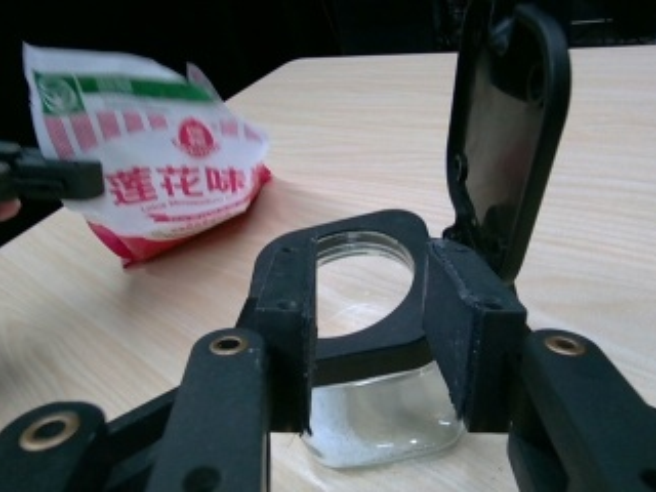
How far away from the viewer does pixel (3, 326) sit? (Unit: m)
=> 0.356 m from the camera.
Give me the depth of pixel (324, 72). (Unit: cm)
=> It's 62.0 cm away.
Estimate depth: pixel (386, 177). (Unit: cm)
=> I'd estimate 36.7 cm.
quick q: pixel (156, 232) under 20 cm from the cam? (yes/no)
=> no
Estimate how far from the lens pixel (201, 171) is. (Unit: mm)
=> I'd say 285 mm.
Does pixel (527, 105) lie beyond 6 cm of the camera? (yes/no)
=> yes
